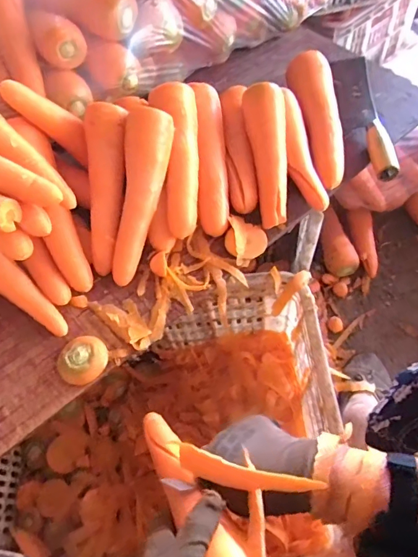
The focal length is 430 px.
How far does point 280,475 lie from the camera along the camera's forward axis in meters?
0.36

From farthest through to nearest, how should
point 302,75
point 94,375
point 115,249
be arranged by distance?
point 302,75, point 115,249, point 94,375

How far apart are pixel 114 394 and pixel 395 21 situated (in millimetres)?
1040

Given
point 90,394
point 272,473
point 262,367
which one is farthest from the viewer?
point 90,394

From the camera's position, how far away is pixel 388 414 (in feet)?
1.94

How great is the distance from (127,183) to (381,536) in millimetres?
433

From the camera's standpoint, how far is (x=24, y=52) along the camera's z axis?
0.54 metres

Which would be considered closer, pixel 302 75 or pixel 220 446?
pixel 220 446

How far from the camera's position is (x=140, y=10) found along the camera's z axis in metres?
0.55

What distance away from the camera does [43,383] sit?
0.47 metres

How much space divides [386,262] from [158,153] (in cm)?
61.3

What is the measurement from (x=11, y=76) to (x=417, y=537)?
2.087 ft

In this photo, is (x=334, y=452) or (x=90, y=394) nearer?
(x=334, y=452)

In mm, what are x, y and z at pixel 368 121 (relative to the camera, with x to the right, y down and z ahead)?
(232, -229, 630)

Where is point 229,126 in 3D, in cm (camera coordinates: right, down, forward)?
(2.9, -21.1, 60.3)

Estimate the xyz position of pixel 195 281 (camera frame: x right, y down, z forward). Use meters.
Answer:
(-0.016, 0.003, 0.528)

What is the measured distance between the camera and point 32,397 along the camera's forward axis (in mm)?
468

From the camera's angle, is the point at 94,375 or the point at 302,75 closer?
the point at 94,375

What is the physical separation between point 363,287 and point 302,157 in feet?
1.35

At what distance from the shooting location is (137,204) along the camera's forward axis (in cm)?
51.4

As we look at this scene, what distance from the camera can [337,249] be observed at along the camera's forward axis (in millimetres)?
898

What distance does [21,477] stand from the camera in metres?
0.73

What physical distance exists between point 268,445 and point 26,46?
54.4cm
